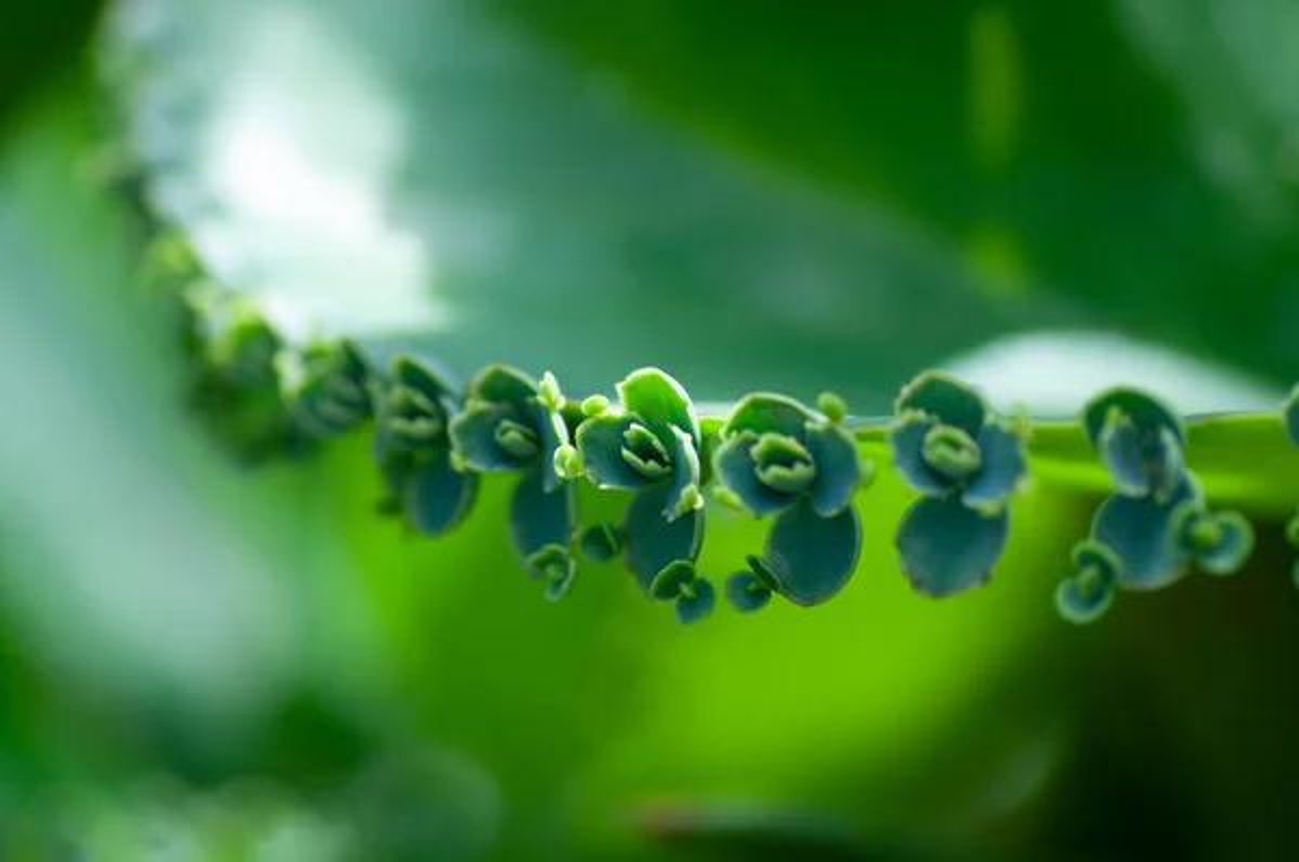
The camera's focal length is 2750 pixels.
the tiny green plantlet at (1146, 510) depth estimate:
124 mm.
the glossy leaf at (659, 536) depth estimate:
132 mm.
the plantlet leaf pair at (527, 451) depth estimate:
133 mm.
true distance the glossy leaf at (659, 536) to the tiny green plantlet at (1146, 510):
23 mm.
